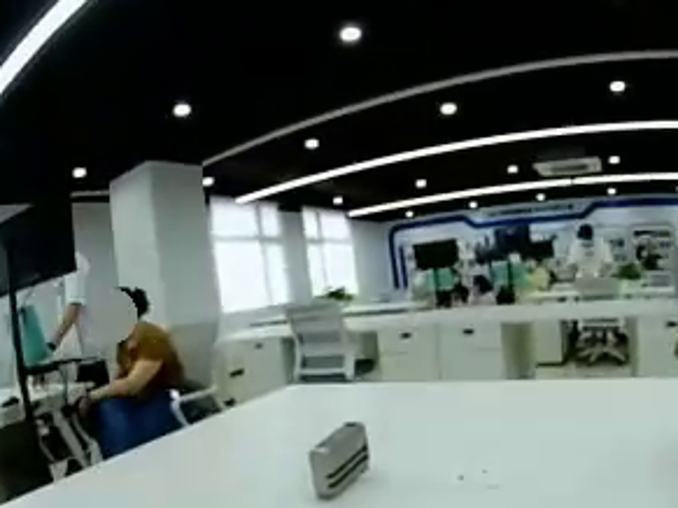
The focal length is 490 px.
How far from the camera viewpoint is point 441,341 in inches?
108.01

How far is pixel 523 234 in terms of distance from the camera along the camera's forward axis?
536.9 centimetres

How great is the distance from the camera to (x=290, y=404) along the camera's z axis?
3.691 ft

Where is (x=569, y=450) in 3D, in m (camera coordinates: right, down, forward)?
(0.324, 0.260, 0.589)

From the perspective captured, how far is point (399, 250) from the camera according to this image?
242.54 inches

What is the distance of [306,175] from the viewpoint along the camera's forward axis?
5.60 m

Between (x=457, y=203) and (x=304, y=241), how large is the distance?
191.3cm

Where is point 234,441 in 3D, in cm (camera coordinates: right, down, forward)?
(-20.3, 34.9, 86.9)

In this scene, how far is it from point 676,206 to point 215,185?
17.362 feet

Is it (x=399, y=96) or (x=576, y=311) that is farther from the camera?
(x=399, y=96)

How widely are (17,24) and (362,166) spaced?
13.055ft

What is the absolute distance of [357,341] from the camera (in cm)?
324.5

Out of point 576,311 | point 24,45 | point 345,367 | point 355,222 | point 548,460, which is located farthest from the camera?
point 355,222

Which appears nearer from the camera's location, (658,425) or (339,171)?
(658,425)

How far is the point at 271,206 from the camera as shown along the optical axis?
19.254 ft

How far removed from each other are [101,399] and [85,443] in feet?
1.02

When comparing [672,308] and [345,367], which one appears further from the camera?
[345,367]

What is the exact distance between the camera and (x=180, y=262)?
4130mm

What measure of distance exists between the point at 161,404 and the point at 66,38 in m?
2.23

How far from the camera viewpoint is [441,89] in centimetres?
400.0

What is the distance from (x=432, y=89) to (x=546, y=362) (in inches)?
109.00

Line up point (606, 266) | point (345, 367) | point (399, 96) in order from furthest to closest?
1. point (606, 266)
2. point (399, 96)
3. point (345, 367)

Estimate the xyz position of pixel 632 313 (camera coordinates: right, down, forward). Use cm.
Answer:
(159.2, 24.3, 233.0)
